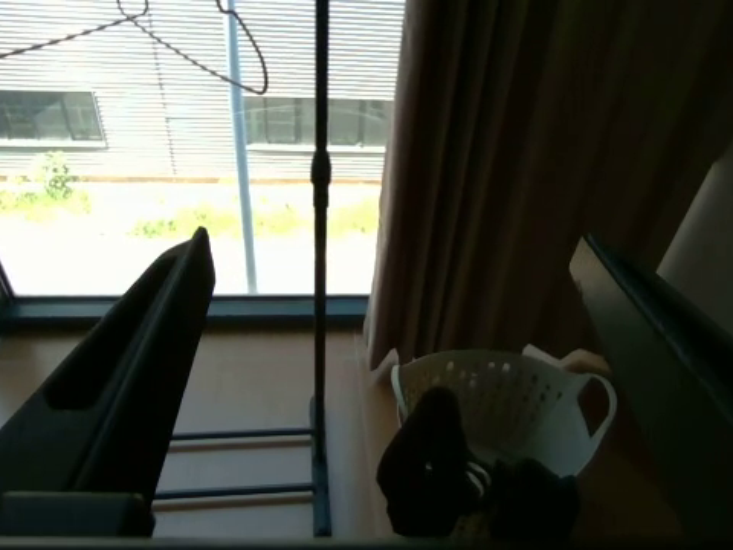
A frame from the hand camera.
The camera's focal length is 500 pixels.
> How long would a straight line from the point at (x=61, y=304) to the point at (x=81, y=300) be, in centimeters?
6.6 cm
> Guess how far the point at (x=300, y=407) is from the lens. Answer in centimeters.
147.7 cm
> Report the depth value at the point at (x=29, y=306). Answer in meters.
1.650 m
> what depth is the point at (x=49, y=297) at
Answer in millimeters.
1666 mm
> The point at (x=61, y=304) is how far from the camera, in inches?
65.7 in
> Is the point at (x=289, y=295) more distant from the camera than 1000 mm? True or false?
true
